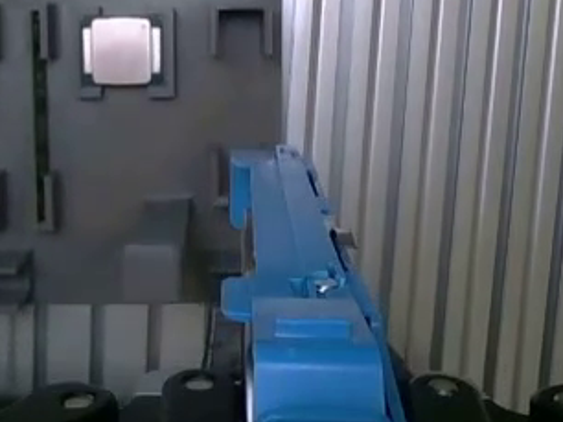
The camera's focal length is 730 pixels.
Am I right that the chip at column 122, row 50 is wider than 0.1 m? No
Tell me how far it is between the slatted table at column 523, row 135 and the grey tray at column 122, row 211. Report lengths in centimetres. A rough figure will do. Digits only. 28
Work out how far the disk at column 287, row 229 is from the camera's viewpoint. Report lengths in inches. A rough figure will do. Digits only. 7
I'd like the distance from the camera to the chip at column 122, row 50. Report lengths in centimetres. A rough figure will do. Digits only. 46
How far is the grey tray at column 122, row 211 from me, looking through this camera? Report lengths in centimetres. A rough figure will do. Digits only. 48
